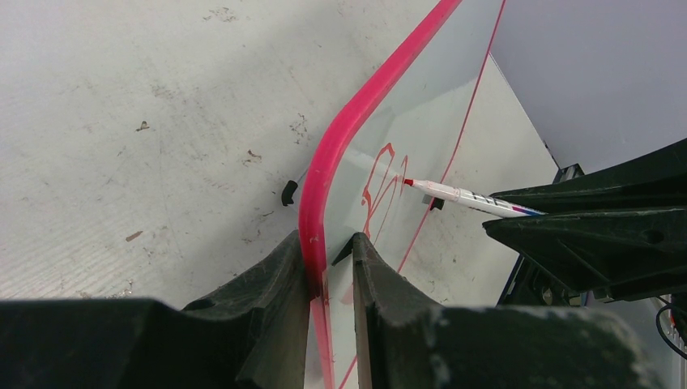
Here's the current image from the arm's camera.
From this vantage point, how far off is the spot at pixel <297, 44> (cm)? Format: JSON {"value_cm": 41.0}
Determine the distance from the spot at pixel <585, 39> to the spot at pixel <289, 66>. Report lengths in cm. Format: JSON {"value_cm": 61.3}
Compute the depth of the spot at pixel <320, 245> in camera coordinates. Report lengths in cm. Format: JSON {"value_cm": 11.0}
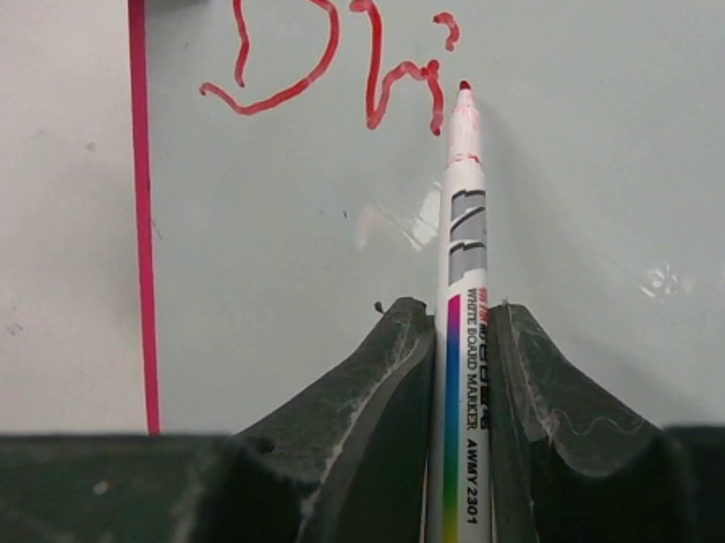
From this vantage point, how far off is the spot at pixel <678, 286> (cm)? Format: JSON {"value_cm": 17.4}
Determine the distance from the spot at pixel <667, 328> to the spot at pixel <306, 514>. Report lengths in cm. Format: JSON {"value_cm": 15.9}
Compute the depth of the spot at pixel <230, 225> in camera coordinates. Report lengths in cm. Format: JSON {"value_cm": 24.6}
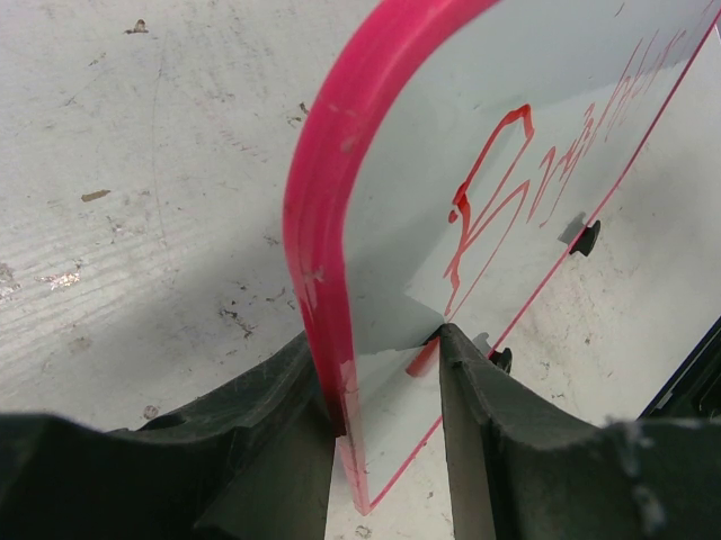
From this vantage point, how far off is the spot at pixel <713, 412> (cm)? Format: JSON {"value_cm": 47.9}
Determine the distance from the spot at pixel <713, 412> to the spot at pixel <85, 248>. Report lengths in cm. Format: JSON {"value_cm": 58.0}
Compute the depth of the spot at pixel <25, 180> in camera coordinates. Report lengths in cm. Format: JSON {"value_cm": 23.4}
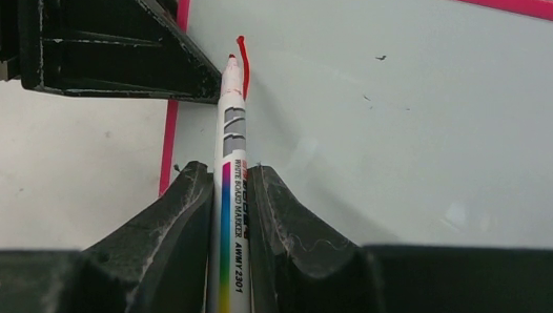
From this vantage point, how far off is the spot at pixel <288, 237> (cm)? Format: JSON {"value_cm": 8.6}
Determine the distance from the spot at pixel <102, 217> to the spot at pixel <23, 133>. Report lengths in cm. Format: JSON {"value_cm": 14.5}
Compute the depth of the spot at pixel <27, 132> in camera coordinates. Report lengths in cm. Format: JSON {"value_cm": 45.1}
